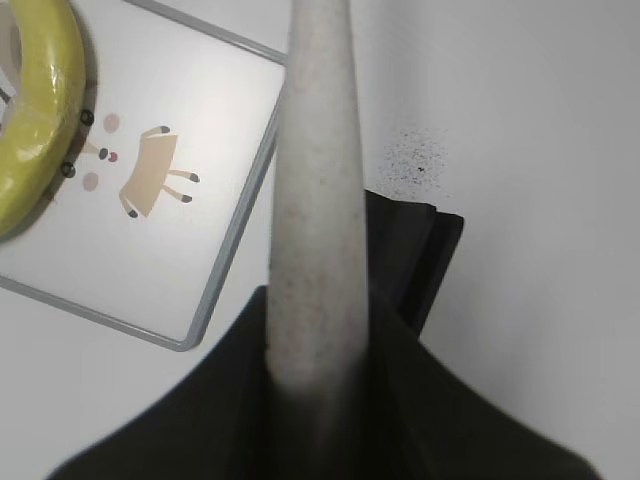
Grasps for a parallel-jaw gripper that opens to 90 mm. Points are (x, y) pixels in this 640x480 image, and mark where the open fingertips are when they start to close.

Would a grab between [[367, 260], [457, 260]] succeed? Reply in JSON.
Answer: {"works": true}

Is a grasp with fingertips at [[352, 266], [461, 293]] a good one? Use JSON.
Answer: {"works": true}

